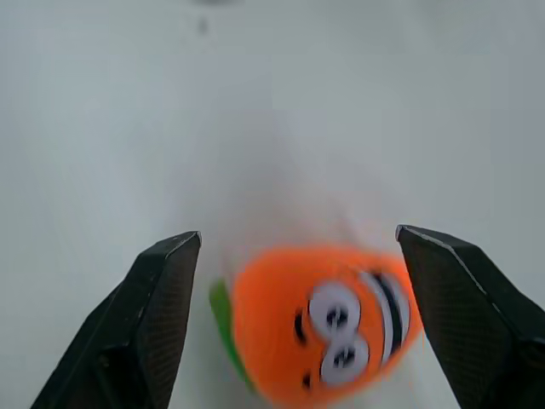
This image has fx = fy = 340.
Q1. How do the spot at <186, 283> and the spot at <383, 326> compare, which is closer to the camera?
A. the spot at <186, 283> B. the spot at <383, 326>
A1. A.

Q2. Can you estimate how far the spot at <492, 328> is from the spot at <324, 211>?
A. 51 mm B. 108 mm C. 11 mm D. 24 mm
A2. B.

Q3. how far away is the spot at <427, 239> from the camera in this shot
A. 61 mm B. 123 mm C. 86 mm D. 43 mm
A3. C.

